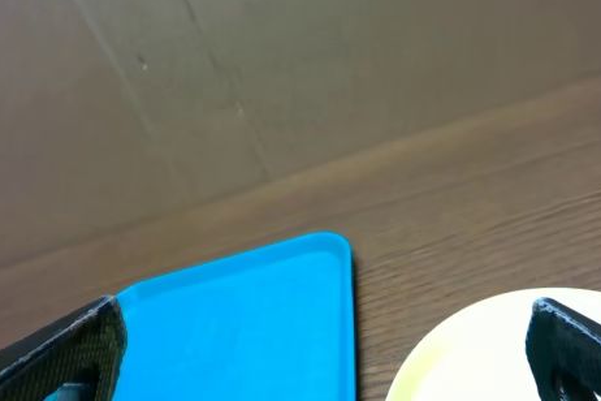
Relative to the gripper, how far over to the left or right is the light blue plate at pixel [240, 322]? Use metres. Tell me briefly.
Something like 0.079 metres to the left.
How far away from the viewer does the light blue plate sit? Use metres. Tell me briefly.
It's roughly 0.385 metres from the lens.
